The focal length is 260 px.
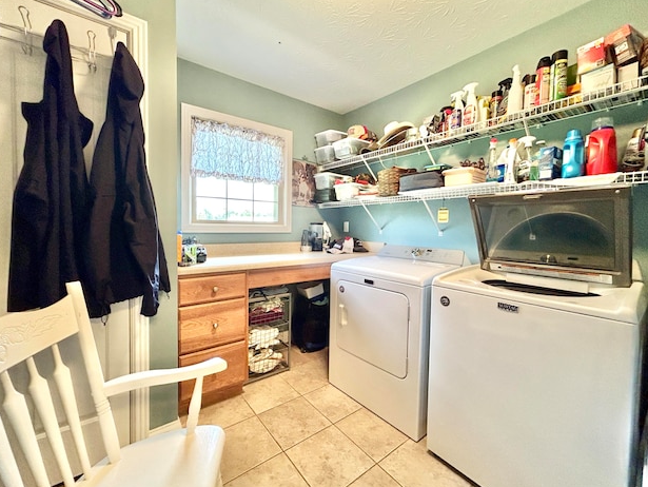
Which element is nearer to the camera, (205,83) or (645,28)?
(645,28)

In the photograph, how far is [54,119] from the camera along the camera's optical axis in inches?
39.4

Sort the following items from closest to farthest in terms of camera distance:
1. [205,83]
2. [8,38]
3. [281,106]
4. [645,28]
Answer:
[8,38], [645,28], [205,83], [281,106]

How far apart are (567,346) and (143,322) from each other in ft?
6.08

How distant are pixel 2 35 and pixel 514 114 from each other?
2.37 metres

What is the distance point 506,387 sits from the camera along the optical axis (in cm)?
114

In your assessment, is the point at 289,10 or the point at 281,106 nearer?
the point at 289,10

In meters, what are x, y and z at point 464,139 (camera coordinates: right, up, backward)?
(1.01, 0.75, -1.90)

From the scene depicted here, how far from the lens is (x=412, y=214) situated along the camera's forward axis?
233 cm

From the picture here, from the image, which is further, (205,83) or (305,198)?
(305,198)

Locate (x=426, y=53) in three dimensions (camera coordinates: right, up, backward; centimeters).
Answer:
(74, 138, -190)

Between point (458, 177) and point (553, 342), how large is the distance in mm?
1026

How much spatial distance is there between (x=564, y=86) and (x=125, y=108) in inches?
82.2

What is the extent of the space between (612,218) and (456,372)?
967mm

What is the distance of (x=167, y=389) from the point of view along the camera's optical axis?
146 cm

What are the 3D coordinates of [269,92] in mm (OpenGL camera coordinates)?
(-519, 1436, -2477)

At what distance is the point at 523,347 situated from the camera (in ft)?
3.57

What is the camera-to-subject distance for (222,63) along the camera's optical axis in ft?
6.84

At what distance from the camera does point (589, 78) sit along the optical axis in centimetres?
123

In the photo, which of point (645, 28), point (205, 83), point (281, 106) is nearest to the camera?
point (645, 28)

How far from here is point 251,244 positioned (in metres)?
2.45

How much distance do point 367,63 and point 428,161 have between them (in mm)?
919

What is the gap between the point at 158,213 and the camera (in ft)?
4.52
